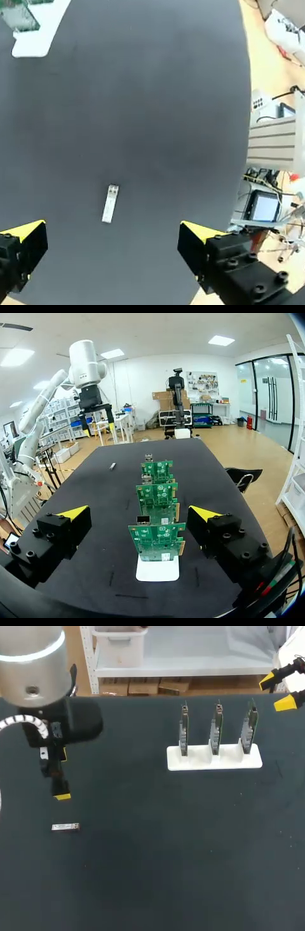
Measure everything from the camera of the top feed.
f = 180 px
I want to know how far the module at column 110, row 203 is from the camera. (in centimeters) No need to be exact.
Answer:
26 centimeters.
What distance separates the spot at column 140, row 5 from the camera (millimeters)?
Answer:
281 millimeters.
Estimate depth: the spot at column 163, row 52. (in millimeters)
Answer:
285 millimeters.
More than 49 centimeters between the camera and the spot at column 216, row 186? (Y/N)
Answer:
N.
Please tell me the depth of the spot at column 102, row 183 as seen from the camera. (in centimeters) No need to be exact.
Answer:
26 centimeters.
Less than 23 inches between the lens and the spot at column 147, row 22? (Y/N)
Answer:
Y.
